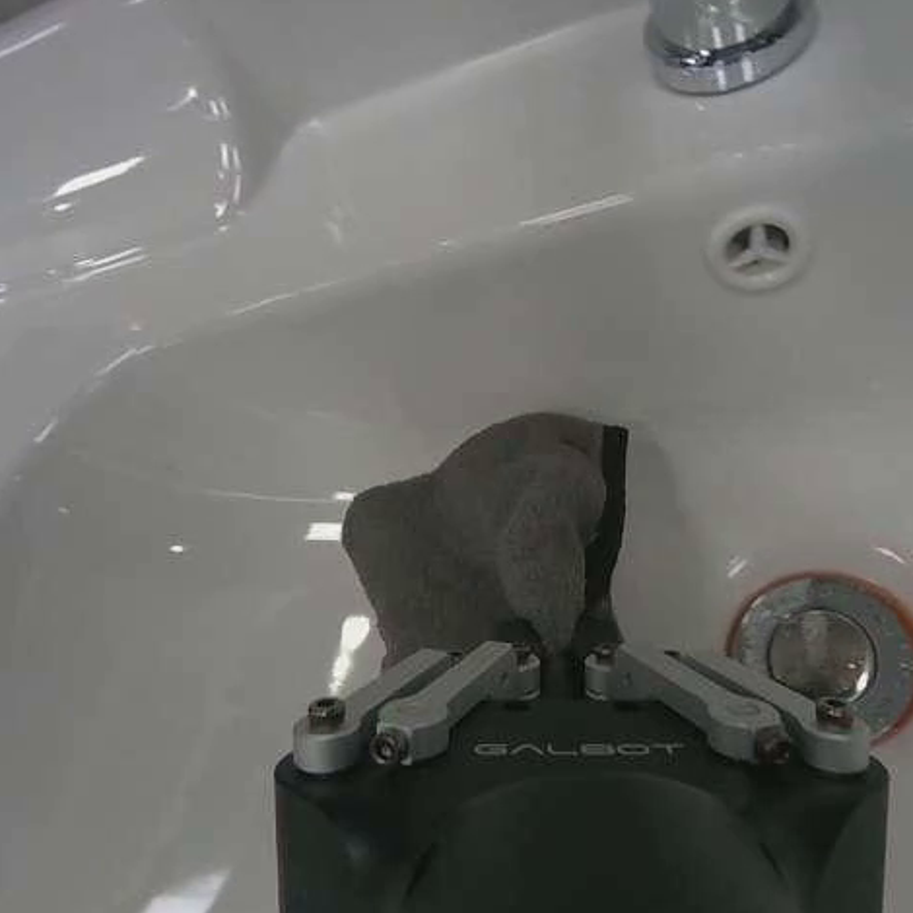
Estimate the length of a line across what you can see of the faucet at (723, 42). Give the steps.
Real size ~ 5.0 cm
Edge pixels: (645, 42), (807, 42)
Apparent size = 807 - 645 = 162 px
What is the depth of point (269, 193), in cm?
29.7
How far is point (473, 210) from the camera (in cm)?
25.4
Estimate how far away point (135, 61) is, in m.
0.292
